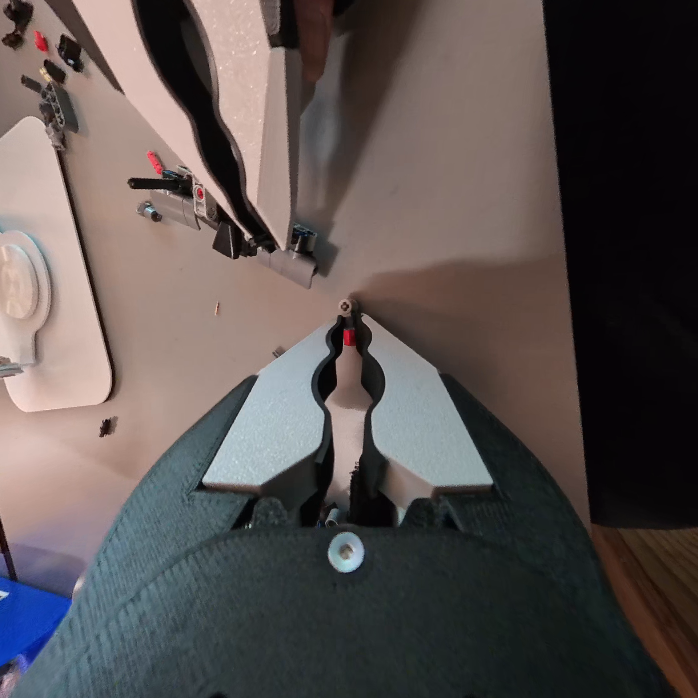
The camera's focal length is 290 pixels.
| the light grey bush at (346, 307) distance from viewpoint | 15 cm. |
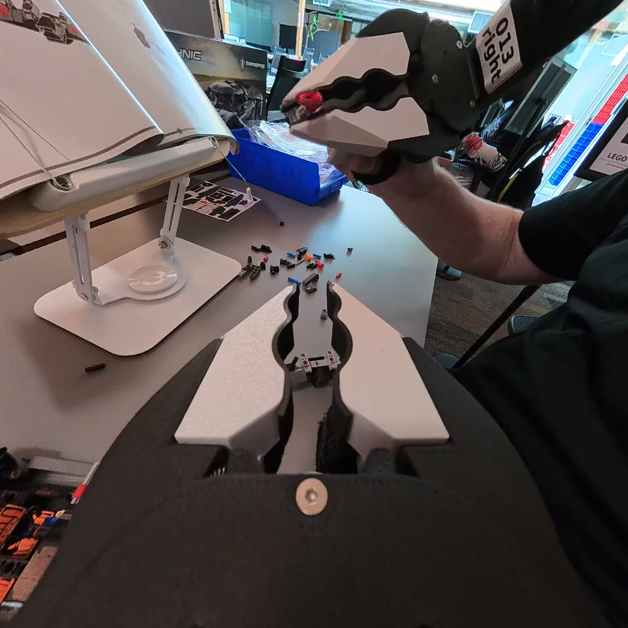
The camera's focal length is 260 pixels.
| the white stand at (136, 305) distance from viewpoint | 34 cm. |
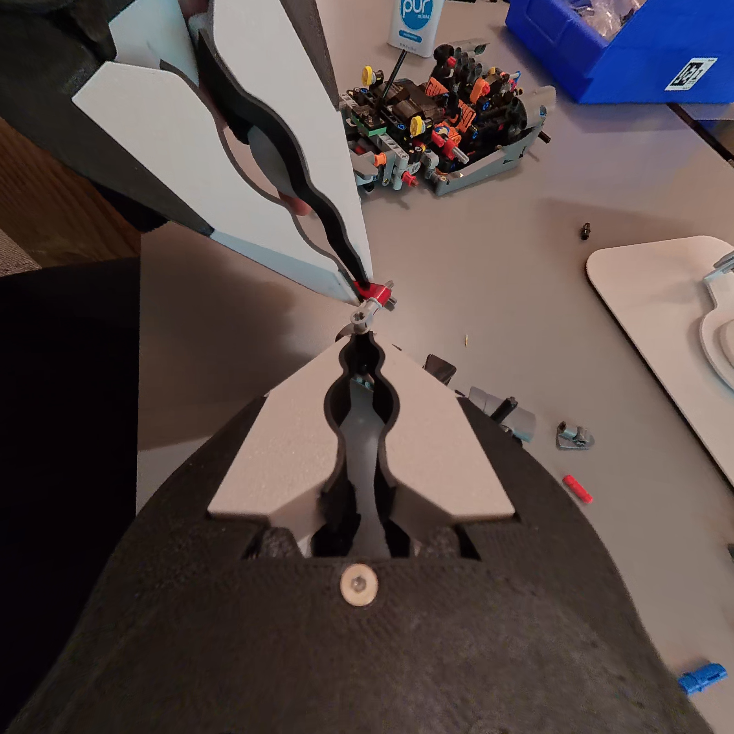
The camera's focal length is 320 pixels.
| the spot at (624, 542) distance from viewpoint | 16 cm. |
